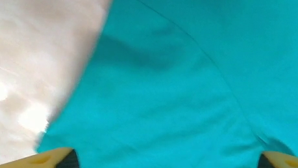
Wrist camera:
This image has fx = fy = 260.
Input: Compute the depth of the sleeve at (158,132) in camera coordinates. Use centimeters. Reply in plain English.
Output: The sleeve at (158,132) lies at roughly 18 cm from the camera.
